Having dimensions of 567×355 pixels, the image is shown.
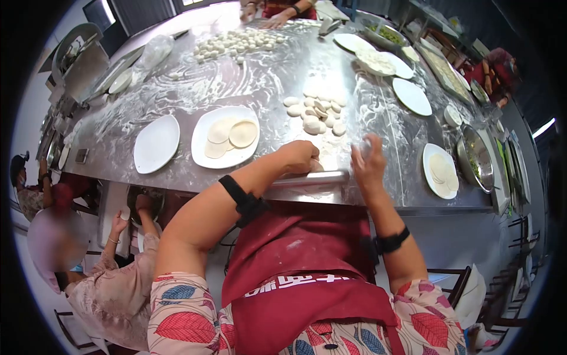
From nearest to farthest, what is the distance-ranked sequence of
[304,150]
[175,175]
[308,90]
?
[304,150], [175,175], [308,90]

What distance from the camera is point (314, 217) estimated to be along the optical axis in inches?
17.83

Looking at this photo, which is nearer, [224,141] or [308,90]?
[224,141]

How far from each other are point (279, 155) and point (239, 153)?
0.164 meters

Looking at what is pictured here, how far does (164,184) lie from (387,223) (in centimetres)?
54.0

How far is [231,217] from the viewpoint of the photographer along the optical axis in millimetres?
266

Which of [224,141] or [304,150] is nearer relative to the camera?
[304,150]

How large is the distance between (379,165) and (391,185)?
149mm

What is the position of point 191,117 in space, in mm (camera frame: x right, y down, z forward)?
(-285, -195, 460)

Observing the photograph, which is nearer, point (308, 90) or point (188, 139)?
point (188, 139)

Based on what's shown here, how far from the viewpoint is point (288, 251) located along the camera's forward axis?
0.367 metres

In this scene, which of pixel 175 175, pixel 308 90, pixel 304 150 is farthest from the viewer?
pixel 308 90

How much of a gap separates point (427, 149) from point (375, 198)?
0.333 meters

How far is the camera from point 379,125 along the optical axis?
0.475 meters

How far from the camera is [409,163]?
1.457ft

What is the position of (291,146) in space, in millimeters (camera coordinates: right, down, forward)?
(9, -64, 317)

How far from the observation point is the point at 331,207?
0.457m

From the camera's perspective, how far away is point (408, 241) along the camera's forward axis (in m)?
0.291

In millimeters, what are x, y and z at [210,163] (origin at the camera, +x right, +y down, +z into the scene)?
(-186, -48, 410)

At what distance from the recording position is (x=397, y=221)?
1.031 ft

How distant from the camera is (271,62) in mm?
534

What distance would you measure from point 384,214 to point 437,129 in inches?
19.79

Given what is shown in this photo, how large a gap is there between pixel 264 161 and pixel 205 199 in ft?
0.356
